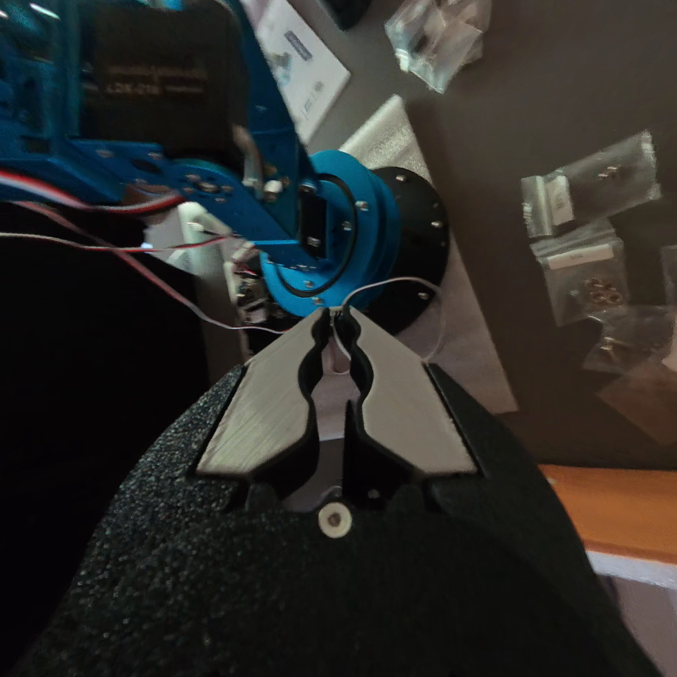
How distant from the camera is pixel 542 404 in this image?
189mm

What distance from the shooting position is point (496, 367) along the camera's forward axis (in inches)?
8.01

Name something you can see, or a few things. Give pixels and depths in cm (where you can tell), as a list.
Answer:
- booklet (304, 73): 33.5 cm
- blue base ring (351, 234)
- circuit board (249, 293): 33.4 cm
- thin white wire (384, 284)

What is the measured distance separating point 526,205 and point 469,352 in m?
0.108

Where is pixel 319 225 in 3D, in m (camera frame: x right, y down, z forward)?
(-0.013, -0.076, 0.193)

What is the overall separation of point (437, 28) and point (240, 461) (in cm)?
34.1

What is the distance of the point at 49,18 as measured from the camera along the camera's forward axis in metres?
0.078

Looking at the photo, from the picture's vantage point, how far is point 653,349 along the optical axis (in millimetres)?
154

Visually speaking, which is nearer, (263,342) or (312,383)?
(312,383)

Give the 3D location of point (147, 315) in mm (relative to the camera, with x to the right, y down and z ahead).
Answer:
(-291, -35, 433)

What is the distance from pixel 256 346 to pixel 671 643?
392 mm

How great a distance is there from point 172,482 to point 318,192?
0.617 feet

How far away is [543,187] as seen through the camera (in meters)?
0.188

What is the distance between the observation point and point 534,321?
19.2cm

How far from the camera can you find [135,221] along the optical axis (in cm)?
45.9

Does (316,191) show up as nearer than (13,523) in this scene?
Yes

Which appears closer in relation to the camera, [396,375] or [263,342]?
[396,375]

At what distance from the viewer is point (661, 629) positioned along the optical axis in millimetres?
150
